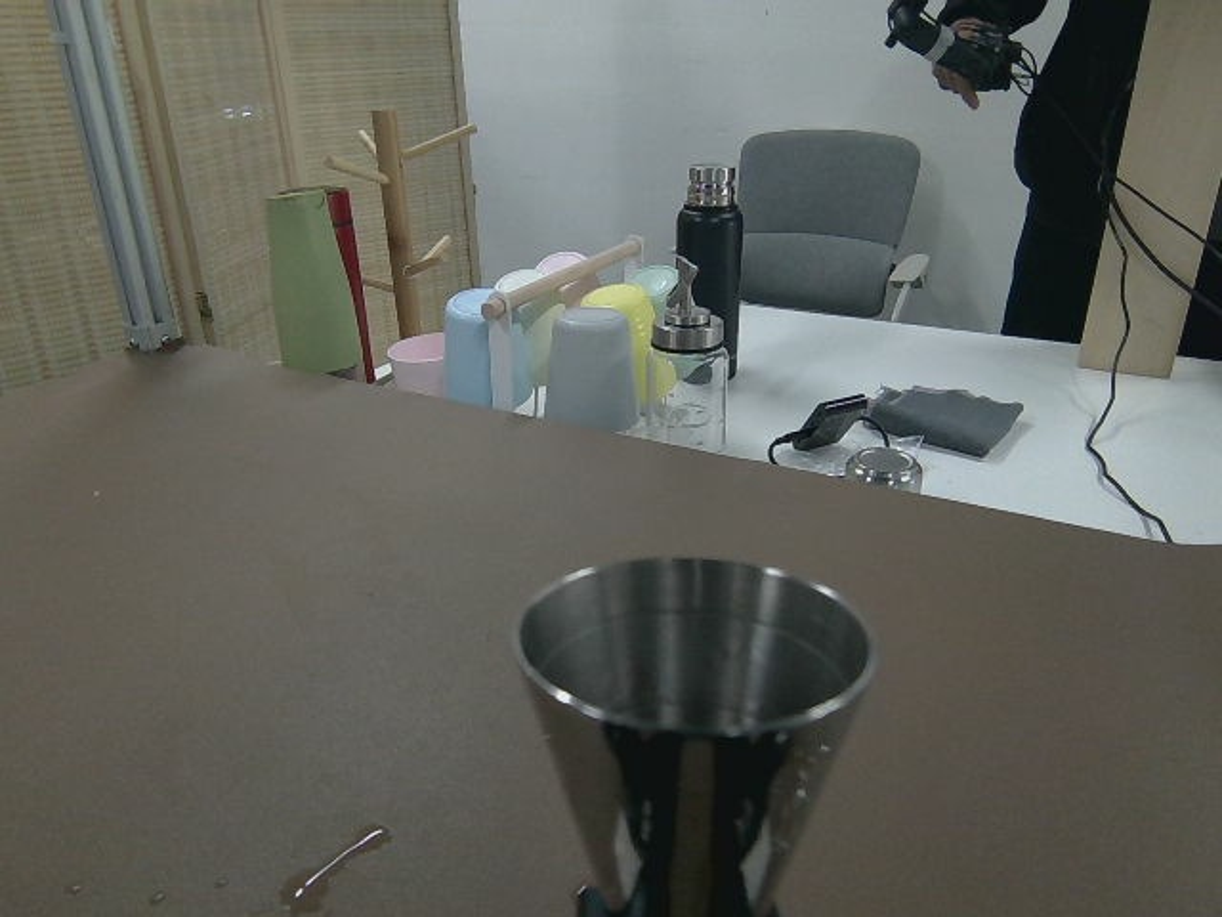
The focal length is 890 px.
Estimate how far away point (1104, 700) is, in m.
0.357
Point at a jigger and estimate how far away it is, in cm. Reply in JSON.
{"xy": [697, 686], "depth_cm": 18.9}
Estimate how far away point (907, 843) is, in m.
0.297
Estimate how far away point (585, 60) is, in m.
2.511
